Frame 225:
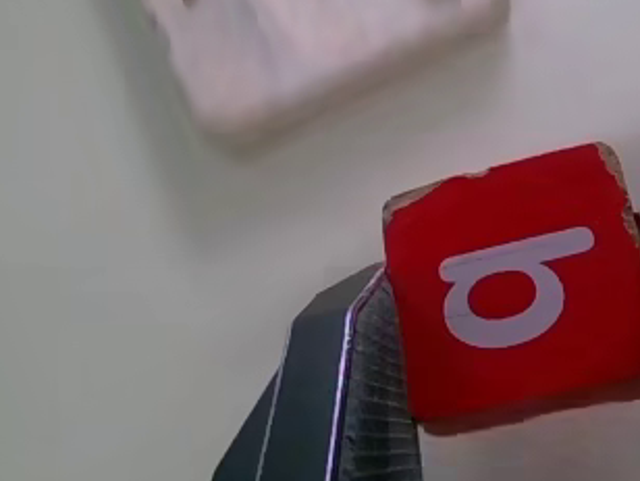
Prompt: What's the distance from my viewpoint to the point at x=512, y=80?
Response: 140 millimetres

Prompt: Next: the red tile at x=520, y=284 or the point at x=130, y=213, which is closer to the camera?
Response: the red tile at x=520, y=284

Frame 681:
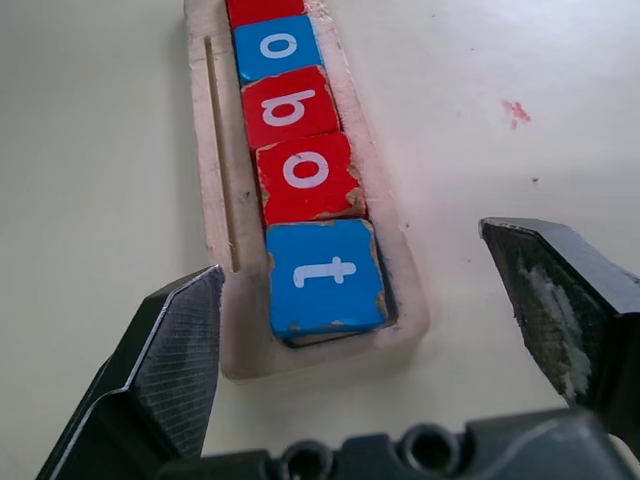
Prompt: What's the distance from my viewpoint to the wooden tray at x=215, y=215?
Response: 126 millimetres

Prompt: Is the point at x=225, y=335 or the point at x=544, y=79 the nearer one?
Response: the point at x=225, y=335

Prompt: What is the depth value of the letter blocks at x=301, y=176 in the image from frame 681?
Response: 117 millimetres

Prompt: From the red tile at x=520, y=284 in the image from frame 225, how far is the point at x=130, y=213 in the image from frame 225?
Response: 81 millimetres

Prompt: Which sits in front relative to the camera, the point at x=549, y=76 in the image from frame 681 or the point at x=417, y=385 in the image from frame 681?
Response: the point at x=417, y=385 in the image from frame 681

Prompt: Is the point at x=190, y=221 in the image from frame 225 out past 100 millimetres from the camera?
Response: yes

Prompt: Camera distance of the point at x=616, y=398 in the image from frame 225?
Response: 96 millimetres

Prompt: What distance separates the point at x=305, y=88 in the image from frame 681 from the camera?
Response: 132 millimetres

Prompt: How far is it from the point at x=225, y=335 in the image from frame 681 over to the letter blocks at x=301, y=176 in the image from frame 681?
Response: 51 millimetres

